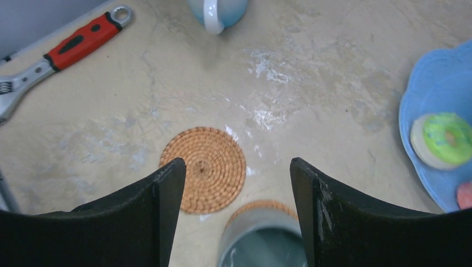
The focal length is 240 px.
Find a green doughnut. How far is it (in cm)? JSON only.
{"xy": [446, 129], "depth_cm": 27.2}
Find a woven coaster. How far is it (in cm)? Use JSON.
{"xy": [210, 152], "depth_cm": 30.3}
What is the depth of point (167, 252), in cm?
11.6
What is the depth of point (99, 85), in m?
0.330
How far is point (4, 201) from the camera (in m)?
0.294
